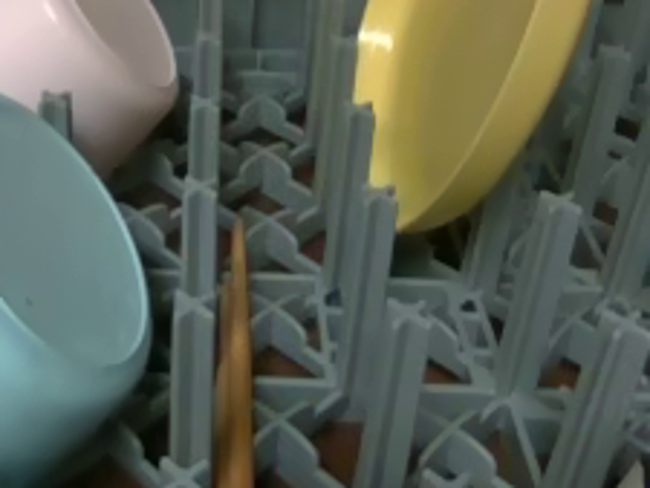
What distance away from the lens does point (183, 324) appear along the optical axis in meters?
0.288

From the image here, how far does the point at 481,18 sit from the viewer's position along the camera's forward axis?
369 mm

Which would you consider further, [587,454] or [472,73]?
[472,73]

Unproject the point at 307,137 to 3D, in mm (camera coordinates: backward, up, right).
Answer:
(-457, 52, -9)

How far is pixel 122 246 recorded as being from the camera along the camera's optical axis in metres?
0.286

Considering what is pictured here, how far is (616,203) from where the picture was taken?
17.57 inches

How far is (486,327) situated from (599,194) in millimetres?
120

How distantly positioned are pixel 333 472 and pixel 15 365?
126 mm

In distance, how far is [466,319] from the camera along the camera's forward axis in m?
0.361

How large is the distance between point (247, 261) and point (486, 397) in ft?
0.334

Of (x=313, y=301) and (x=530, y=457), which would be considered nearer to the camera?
(x=530, y=457)

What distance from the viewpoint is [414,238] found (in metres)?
0.394

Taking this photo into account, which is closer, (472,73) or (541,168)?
(472,73)

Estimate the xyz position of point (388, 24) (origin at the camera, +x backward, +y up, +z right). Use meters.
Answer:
(-0.413, 0.097, 0.027)

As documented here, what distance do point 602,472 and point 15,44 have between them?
234mm

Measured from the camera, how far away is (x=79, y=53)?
335 mm

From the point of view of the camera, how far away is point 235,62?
509 mm

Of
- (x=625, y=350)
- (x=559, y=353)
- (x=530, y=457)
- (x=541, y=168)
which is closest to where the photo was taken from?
(x=625, y=350)

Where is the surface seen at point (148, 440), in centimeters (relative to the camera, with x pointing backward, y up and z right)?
(-31.2, -6.4, -5.9)

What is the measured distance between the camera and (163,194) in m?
0.416

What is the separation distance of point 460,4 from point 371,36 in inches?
1.77

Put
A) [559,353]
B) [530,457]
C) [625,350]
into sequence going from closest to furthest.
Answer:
[625,350] < [530,457] < [559,353]

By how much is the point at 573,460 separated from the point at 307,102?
0.858 feet
